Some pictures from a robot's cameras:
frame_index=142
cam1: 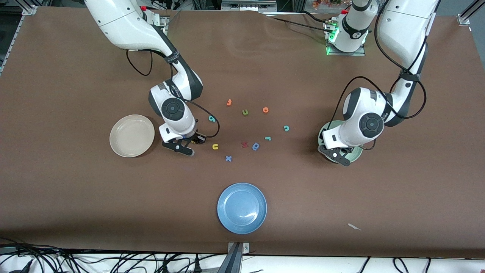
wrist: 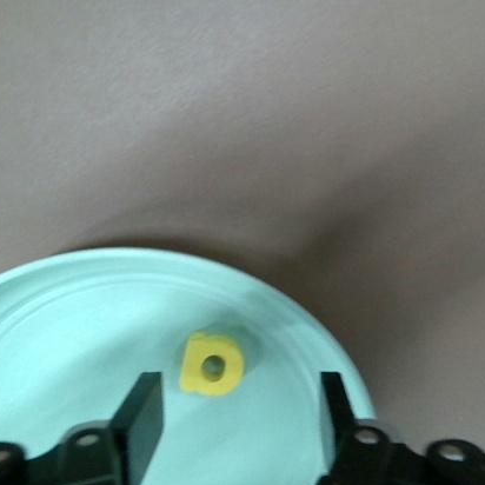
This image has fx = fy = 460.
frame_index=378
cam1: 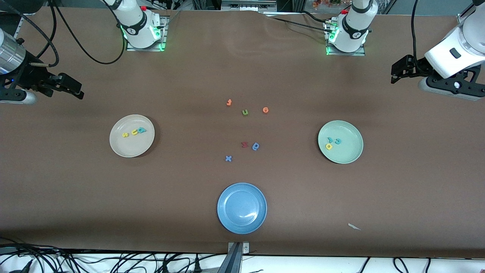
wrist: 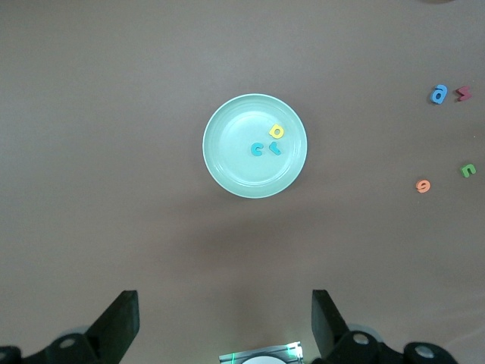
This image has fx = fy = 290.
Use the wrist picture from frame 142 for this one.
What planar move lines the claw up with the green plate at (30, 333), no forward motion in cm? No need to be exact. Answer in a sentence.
Centering the claw on the green plate at (30, 333) means moving it 8 centimetres to the left and 2 centimetres up.
